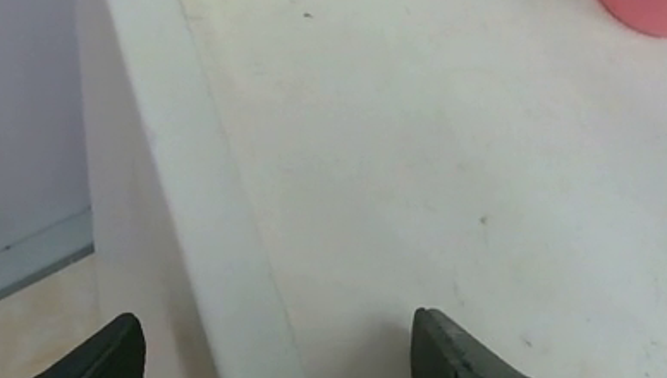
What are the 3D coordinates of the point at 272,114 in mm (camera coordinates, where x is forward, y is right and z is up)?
(177, -15, 17)

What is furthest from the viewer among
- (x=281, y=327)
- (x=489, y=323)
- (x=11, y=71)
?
(x=11, y=71)

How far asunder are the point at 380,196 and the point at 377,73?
1.44 inches

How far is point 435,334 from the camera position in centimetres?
12.8

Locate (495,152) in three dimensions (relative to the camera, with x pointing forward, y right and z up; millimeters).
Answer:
(186, 39, 9)

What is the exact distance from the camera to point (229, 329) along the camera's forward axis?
122 mm

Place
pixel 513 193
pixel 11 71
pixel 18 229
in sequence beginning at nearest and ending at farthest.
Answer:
pixel 513 193 < pixel 11 71 < pixel 18 229

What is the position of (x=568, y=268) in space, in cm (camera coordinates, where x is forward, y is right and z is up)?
(17.3, 5.3, -1.8)

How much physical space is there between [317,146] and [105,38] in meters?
0.05

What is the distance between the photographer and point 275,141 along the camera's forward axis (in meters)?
0.17

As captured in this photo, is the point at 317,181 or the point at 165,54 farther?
the point at 317,181

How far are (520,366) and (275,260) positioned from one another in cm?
5.6

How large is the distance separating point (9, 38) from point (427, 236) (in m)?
0.22

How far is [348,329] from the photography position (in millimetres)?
153

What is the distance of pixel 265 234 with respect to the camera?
160mm

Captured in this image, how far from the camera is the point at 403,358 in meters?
0.15

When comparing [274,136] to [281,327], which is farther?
[274,136]

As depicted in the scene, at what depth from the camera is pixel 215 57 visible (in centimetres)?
18.1

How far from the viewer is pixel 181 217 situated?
0.420 feet

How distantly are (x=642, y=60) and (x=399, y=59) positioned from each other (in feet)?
0.24

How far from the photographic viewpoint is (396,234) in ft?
0.55

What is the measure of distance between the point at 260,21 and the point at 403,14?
0.04 metres

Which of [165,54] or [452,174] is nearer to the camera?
[165,54]
